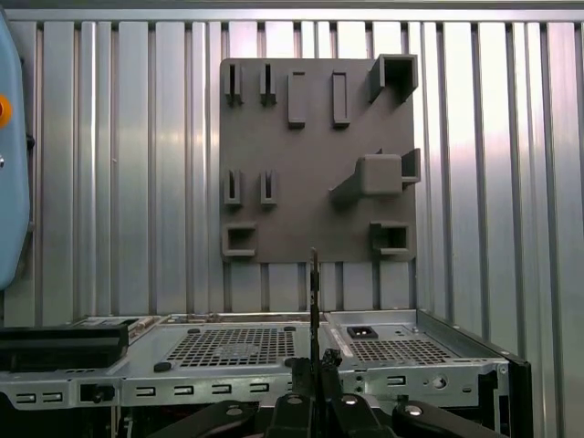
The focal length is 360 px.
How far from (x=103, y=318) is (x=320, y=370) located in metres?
0.30

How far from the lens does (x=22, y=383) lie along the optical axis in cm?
20.6

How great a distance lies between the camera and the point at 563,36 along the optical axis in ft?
1.32

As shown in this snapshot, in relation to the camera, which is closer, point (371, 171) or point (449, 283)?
point (371, 171)

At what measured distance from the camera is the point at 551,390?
0.39 meters

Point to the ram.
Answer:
(313,293)

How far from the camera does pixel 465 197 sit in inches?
15.43

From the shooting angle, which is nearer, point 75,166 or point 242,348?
point 242,348

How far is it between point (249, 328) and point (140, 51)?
1.022ft

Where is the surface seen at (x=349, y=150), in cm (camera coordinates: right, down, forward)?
(6.2, -7.8, 38.3)

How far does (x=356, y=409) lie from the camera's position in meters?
0.11

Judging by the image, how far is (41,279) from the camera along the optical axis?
37.2 centimetres

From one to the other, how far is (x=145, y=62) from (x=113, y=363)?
30.8cm

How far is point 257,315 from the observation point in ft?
1.20

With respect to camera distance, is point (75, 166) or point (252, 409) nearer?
point (252, 409)

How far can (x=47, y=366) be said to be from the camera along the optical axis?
0.23 meters

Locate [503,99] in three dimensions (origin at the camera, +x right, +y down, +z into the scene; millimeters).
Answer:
(236, -139, 398)

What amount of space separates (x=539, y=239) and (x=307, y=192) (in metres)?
0.26
